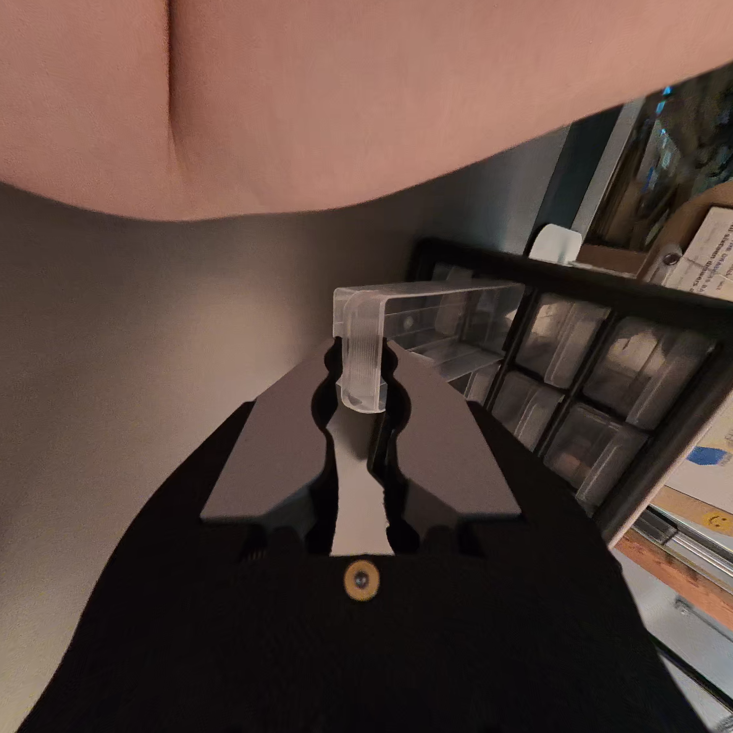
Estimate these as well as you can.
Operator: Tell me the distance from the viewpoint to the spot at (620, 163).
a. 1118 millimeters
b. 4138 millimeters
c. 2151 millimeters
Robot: c
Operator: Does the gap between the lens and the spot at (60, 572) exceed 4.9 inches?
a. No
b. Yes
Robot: b
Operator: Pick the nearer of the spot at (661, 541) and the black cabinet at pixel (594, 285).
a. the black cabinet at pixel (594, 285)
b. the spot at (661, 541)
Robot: a
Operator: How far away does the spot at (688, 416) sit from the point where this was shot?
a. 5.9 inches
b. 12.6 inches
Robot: a
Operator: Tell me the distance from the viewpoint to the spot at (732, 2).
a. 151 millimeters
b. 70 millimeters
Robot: b
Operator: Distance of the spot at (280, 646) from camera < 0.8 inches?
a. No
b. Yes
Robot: a
